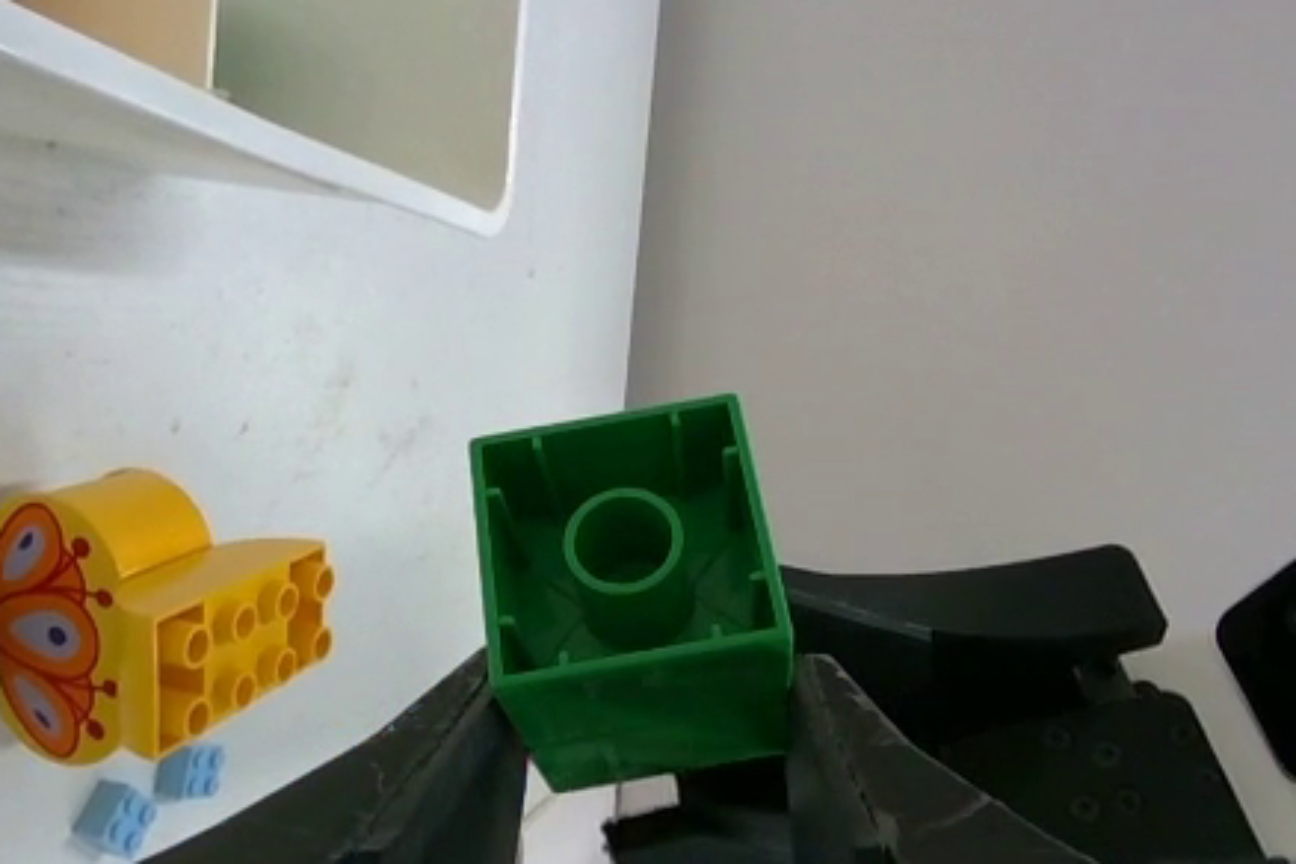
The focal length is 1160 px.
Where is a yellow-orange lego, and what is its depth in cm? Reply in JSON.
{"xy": [137, 634], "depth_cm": 22.8}
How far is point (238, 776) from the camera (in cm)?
37.6
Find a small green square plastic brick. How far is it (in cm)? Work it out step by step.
Location: (637, 622)
Endpoints: (602, 419), (660, 769)
Span in the image = sqrt((660 - 602)**2 + (769 - 419)**2) = 355 px
Real span ~ 4.6 cm
Depth = focal length * real span / span in the image = 1160 * 4.6 / 355 = 15.0 cm
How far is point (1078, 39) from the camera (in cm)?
69.7
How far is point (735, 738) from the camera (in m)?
0.148
